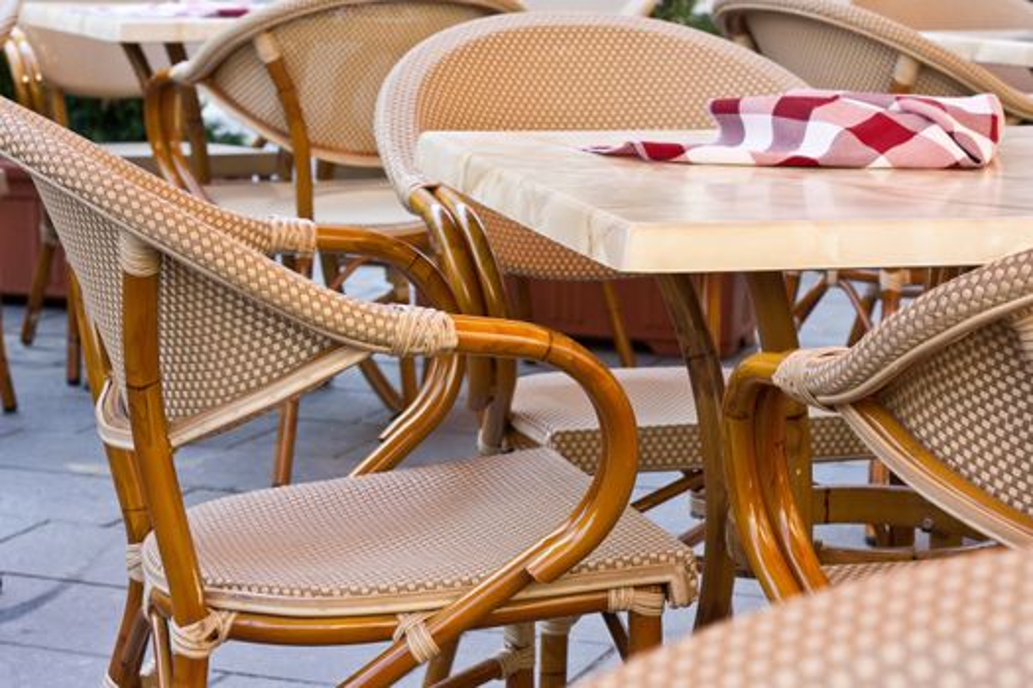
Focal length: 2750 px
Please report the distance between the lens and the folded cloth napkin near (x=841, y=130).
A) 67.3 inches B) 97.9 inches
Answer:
B
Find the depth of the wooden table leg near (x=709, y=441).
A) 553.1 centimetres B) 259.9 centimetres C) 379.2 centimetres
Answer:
B
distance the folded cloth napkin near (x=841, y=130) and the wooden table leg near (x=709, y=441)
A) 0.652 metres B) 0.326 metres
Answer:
B
